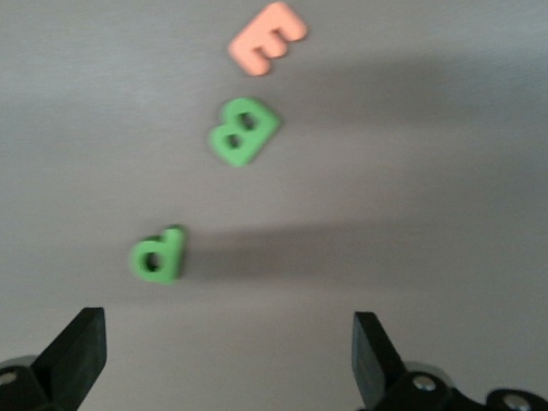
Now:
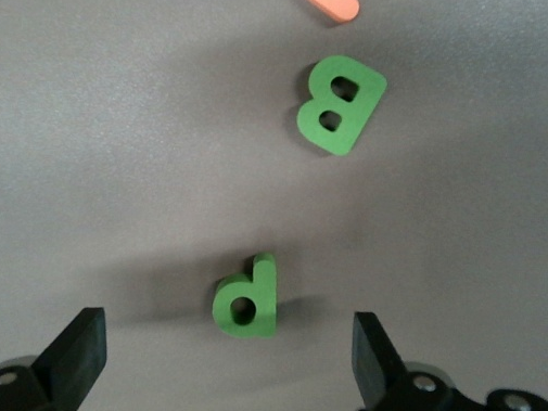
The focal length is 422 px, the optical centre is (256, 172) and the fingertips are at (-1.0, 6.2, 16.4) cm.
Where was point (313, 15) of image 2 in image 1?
[233, 68]
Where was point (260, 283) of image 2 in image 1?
[170, 244]
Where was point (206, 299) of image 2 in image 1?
[128, 249]
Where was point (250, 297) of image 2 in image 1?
[160, 253]
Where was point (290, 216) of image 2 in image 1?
[198, 201]
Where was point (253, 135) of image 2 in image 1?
[178, 141]
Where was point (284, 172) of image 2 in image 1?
[197, 171]
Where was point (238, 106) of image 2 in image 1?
[171, 119]
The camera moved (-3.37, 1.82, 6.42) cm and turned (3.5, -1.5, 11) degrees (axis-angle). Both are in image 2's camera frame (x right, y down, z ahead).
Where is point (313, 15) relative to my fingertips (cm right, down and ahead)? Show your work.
Match in image 1: (233, 68)
Lens distortion: small
Without the rotation = (233, 68) rotated by (-3.5, 1.5, -11) degrees = (228, 100)
Parallax in x = 228 - 313 = -85 px
Pixels from centre = 228 - 256 = -28 px
Depth = (focal length * move right - pixels from centre * move ahead) / parallax = (422 * (-3.37) - (-28) * 6.42) / (-85) = (-1422.14 - (-179.76)) / (-85) = -1242.38 / (-85) = 14.6 cm
Right of the camera = (x - centre x) * depth / focal length = (313 - 256) * 14.6 / 422 = 2.0 cm
Down from the camera = (y - centre y) * depth / focal length = (15 - 172) * 14.6 / 422 = -5.4 cm
From the fingertips = (right, down, depth) - fingertips = (2.0, -5.4, 14.6) - (-1.0, 6.2, 16.4) = (3.0, -11.6, -1.8) cm
Between the fingers? no
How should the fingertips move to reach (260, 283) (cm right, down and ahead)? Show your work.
Match in image 1: (170, 244)
Lens distortion: small
Without the rotation = (170, 244) rotated by (-3.5, 1.5, -11) degrees = (198, 285)
Parallax in x = 198 - 260 = -62 px
Pixels from centre = 198 - 256 = -58 px
Depth = (focal length * move right - pixels from centre * move ahead) / parallax = (422 * (-3.37) - (-58) * 6.42) / (-62) = (-1422.14 - (-372.36)) / (-62) = -1049.78 / (-62) = 16.9 cm
Right of the camera = (x - centre x) * depth / focal length = (260 - 256) * 16.9 / 422 = 0.2 cm
Down from the camera = (y - centre y) * depth / focal length = (283 - 172) * 16.9 / 422 = 4.4 cm
From the fingertips = (right, down, depth) - fingertips = (0.2, 4.4, 16.9) - (-1.0, 6.2, 16.4) = (1.2, -1.8, 0.5) cm
Between the fingers? maybe
